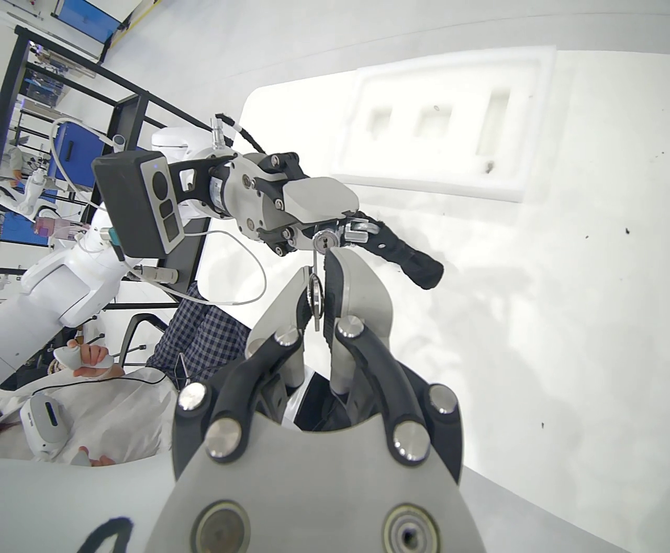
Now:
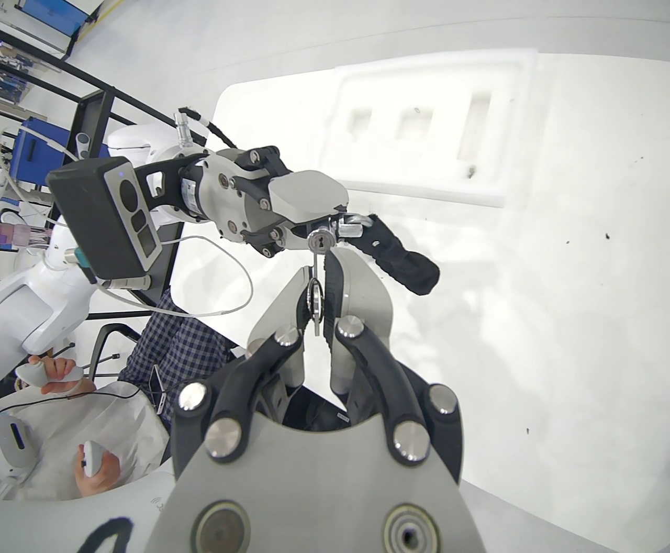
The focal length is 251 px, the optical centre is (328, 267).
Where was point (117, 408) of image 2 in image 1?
[144, 392]
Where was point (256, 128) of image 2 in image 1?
[281, 128]
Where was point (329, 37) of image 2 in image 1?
[352, 40]
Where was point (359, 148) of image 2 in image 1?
[379, 146]
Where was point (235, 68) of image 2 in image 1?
[260, 72]
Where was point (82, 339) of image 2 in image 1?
[112, 330]
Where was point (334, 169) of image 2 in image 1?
[353, 167]
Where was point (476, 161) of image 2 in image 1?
[494, 157]
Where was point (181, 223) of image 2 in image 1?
[208, 218]
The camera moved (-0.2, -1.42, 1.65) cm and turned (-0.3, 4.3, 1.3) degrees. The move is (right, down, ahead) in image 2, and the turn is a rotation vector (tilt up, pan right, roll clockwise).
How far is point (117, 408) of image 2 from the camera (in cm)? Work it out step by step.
In image 1: (144, 392)
Lens distortion: too large to triangulate
Estimated depth ≈ 66.6 cm
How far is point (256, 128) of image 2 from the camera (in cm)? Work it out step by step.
In image 1: (281, 128)
Lens distortion: small
With the camera's turn undone = (281, 128) rotated by (0.3, -4.3, -1.3) degrees = (258, 125)
Parallax in y = 125 - 128 = -3 px, too small to triangulate
Estimated depth ≈ 57.1 cm
